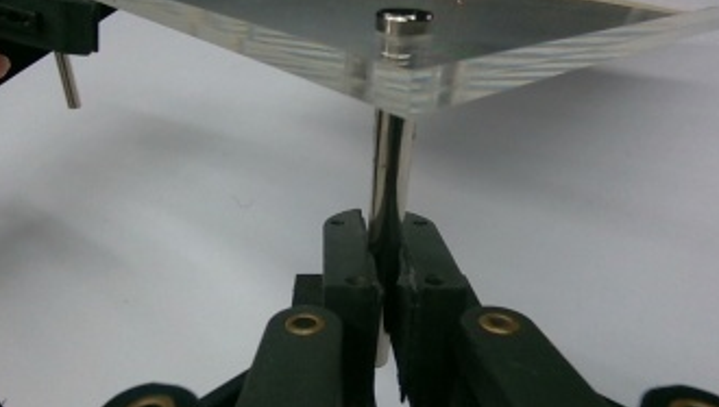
* **depth at pixel (637, 286):** 0.176 m.
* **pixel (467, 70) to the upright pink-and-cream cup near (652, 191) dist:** Not in view.
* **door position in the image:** No door in this image.
* **distance pixel (62, 33) to pixel (661, 88):** 0.287 m.
* **post pixel:** (391, 166)
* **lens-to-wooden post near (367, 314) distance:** Wooden post not visible.
